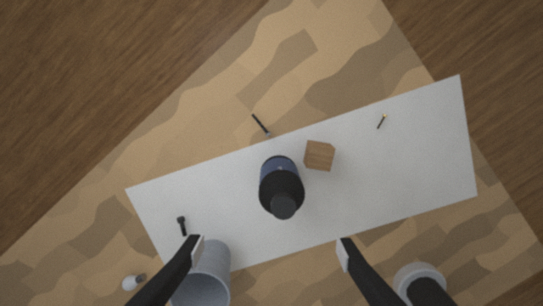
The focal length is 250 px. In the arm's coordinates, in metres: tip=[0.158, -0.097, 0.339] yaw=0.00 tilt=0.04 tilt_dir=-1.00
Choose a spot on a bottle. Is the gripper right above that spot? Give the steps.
Bottle: at (281, 187)
Going straight down, the gripper lands at: (268, 153)
Gap right in the image ≈ 0.015 m
Gap up in the image ≈ -0.016 m
Image right, in the arm's axes = (cos(yaw), sin(yaw)) = (cos(0.00), sin(0.00)) = (1.000, 0.000)
Image up, in the arm's axes = (-sin(yaw), cos(yaw)) = (0.000, 1.000)
Move = gap right * image right + gap up * image up = 0.015 * (1.000, 0.000) + (-0.016) * (0.000, 1.000) = (0.015, -0.016) m
New position = tip + move = (0.158, -0.097) + (0.015, -0.016) = (0.173, -0.113) m
Length of the move = sqrt(0.015^2 + (-0.016)^2) = 0.022 m
Lined up (within 0.02 m)? 0.022 >= 0.02, so no
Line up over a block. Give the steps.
Block: at (318, 155)
Going straight down, the gripper lands at: (268, 153)
Gap right in the image ≈ 0.074 m
Gap up in the image ≈ 0.006 m
Image right, in the arm's axes = (cos(yaw), sin(yaw)) = (cos(0.00), sin(0.00)) = (1.000, 0.000)
Image up, in the arm's axes = (-sin(yaw), cos(yaw)) = (0.000, 1.000)
Move = gap right * image right + gap up * image up = 0.074 * (1.000, 0.000) + 0.006 * (0.000, 1.000) = (0.074, 0.006) m
New position = tip + move = (0.158, -0.097) + (0.074, 0.006) = (0.232, -0.091) m
Length of the move = sqrt(0.074^2 + 0.006^2) = 0.074 m
Lined up before the move (within 0.02 m)? 0.074 >= 0.02, so no
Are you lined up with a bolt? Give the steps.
Bolt: at (261, 126)
Going straight down, the gripper lands at: (268, 153)
Gap right in the image ≈ -0.012 m
Gap up in the image ≈ 0.045 m
Image right, in the arm's axes = (cos(yaw), sin(yaw)) = (cos(0.00), sin(0.00)) = (1.000, 0.000)
Image up, in the arm's axes = (-sin(yaw), cos(yaw)) = (0.000, 1.000)
Move = gap right * image right + gap up * image up = -0.012 * (1.000, 0.000) + 0.045 * (0.000, 1.000) = (-0.012, 0.045) m
New position = tip + move = (0.158, -0.097) + (-0.012, 0.045) = (0.146, -0.052) m
Length of the move = sqrt((-0.012)^2 + 0.045^2) = 0.047 m
Lined up (within 0.02 m)? 0.047 >= 0.02, so no
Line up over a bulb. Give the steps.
Bulb: at (133, 281)
Going straight down, the gripper lands at: (268, 153)
Gap right in the image ≈ -0.236 m
Gap up in the image ≈ -0.235 m
Image right, in the arm's axes = (cos(yaw), sin(yaw)) = (cos(0.00), sin(0.00)) = (1.000, 0.000)
Image up, in the arm's axes = (-sin(yaw), cos(yaw)) = (0.000, 1.000)
Move = gap right * image right + gap up * image up = -0.236 * (1.000, 0.000) + (-0.235) * (0.000, 1.000) = (-0.236, -0.235) m
New position = tip + move = (0.158, -0.097) + (-0.236, -0.235) = (-0.078, -0.332) m
Length of the move = sqrt((-0.236)^2 + (-0.235)^2) = 0.333 m
Lined up before the move (within 0.02 m)? 0.333 >= 0.02, so no
